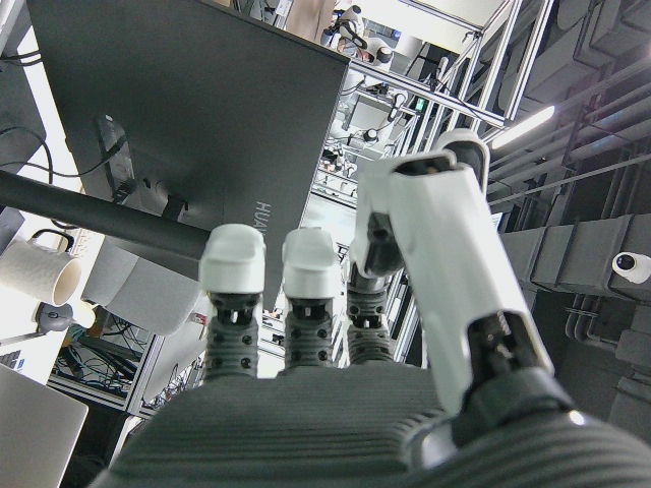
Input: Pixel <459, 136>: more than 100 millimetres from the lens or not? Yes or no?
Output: yes
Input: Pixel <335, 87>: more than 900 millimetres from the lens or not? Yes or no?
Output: no
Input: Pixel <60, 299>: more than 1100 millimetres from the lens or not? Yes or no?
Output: no
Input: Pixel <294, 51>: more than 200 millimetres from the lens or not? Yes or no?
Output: yes
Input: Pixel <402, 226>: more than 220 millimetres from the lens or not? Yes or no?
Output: no
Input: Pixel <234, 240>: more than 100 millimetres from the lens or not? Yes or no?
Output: yes
